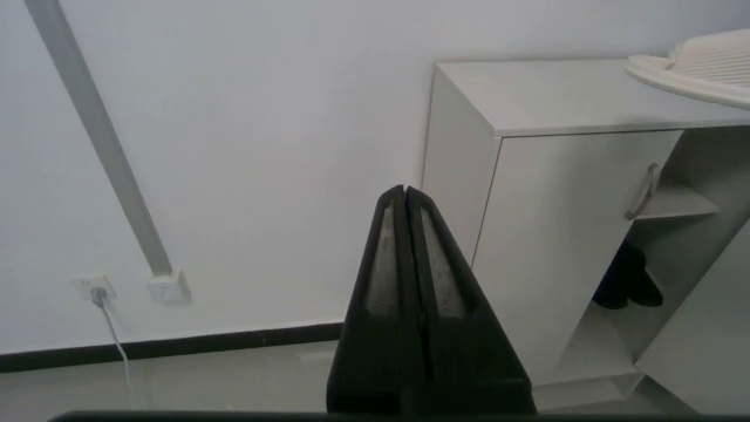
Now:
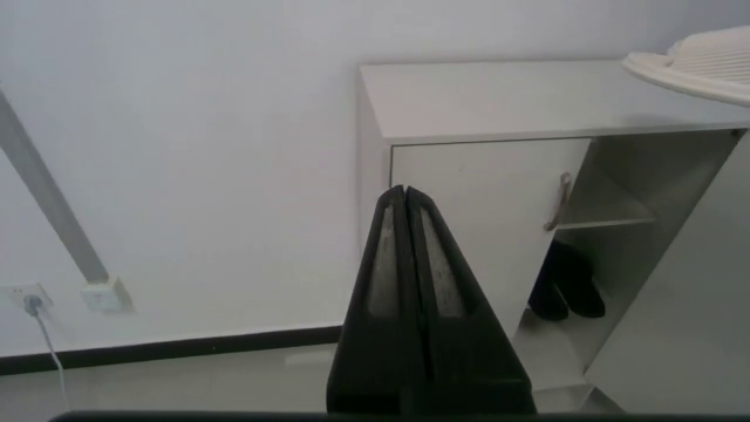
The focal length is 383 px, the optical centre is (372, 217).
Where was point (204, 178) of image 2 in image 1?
[276, 172]
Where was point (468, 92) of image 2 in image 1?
[553, 87]
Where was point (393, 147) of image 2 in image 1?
[503, 138]
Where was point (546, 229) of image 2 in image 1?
[627, 218]
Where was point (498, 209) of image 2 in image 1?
[586, 199]
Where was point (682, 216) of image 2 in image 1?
out of view
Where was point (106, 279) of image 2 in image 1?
[170, 272]
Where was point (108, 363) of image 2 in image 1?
[163, 355]
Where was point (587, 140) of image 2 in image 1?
[678, 132]
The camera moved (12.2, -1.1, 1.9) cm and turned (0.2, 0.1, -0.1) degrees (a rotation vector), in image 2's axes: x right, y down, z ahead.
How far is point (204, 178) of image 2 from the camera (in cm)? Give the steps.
In image 1: (276, 172)
Lens distortion: small
Without the rotation = (276, 172) rotated by (-0.2, -0.1, 0.1) degrees = (275, 173)
Shift in x = 275 - 204 = 71 px
Pixels from centre = 275 - 372 = -97 px
Depth = (focal length × move right - pixels from centre × move ahead) / shift = (383 × 12.2 - (-97) × 1.9) / 71 = (4672.6 - (-184.3)) / 71 = 4856.9 / 71 = 68.4 cm
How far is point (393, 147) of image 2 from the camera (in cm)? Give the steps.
In image 1: (503, 138)
Lens distortion: small
Without the rotation = (503, 138) rotated by (-0.2, -0.1, 0.1) degrees = (502, 140)
Shift in x = 502 - 393 = 109 px
Pixels from centre = 502 - 372 = 130 px
Depth = (focal length × move right - pixels from centre × move ahead) / shift = (383 × 12.2 - 130 × 1.9) / 109 = (4672.6 - 247) / 109 = 4425.6 / 109 = 40.6 cm
